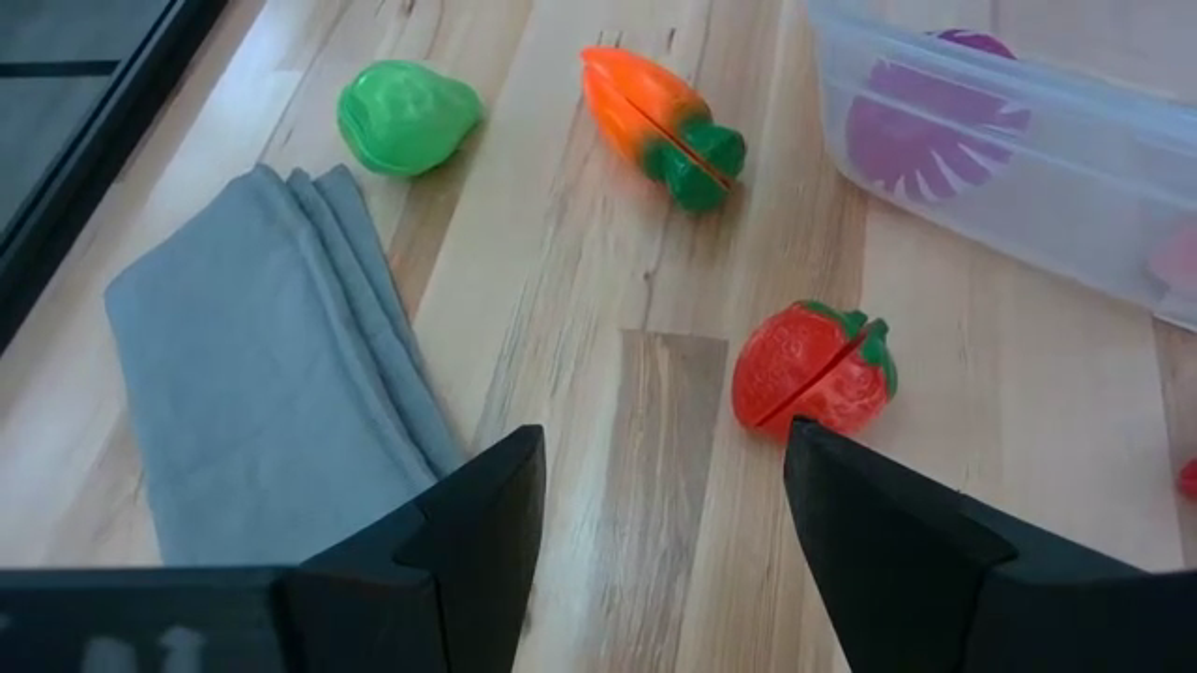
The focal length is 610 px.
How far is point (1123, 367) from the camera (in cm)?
18.8
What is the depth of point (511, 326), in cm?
24.5
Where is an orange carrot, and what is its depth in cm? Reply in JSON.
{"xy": [659, 124], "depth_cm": 22.9}
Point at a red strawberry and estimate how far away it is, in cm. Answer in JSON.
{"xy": [814, 367], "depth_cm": 17.1}
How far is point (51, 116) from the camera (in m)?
2.018
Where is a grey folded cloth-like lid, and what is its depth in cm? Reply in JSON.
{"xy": [264, 382], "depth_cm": 24.1}
